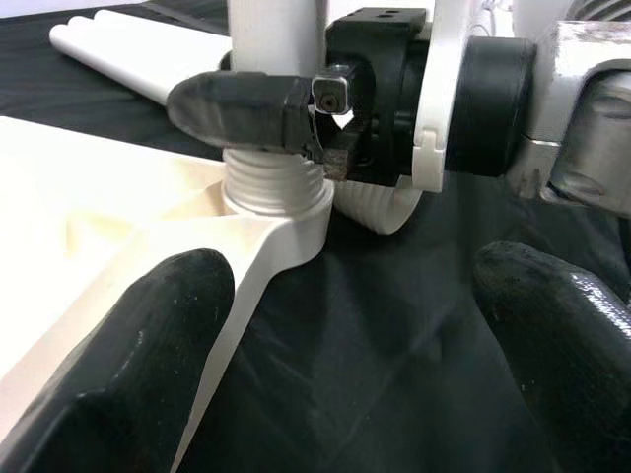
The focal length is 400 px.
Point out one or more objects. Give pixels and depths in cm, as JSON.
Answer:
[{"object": "corner socket", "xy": [286, 212], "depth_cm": 18.4}]

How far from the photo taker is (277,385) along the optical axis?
0.512ft

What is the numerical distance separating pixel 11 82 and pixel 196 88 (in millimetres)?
294

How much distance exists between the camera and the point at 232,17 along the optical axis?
136mm

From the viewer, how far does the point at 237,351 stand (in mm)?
167

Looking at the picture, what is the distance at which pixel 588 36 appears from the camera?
0.106 metres

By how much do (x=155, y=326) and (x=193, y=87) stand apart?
100 millimetres

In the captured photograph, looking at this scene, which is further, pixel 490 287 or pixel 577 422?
pixel 490 287

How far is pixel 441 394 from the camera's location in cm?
15.8

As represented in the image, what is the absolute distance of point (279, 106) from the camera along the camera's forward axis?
12.3 cm

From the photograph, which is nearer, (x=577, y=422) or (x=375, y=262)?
(x=577, y=422)

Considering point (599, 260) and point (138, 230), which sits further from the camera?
point (599, 260)

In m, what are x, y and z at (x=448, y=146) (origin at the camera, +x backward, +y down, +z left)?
(-0.124, -0.028, -0.040)

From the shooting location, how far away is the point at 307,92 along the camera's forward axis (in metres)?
0.121

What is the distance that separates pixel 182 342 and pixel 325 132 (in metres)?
0.078

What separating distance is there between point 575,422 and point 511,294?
2.6 cm

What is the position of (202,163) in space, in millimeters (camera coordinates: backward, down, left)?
(-199, -37, 58)

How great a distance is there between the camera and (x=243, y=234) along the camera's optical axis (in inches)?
6.98
